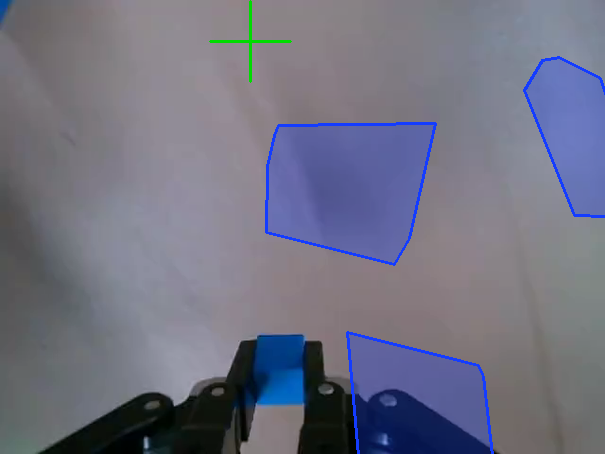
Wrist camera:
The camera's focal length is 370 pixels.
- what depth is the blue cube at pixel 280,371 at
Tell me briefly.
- It's about 127 mm away.
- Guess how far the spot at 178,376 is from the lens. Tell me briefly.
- 259 mm from the camera.
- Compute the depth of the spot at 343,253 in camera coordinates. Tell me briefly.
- 233 mm from the camera.
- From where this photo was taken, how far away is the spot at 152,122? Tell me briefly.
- Close to 196 mm.
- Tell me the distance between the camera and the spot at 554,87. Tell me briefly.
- I'd estimate 200 mm.
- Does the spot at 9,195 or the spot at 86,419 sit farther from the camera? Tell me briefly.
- I think the spot at 86,419.
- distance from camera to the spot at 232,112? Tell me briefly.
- The spot at 232,112 sits about 196 mm away.
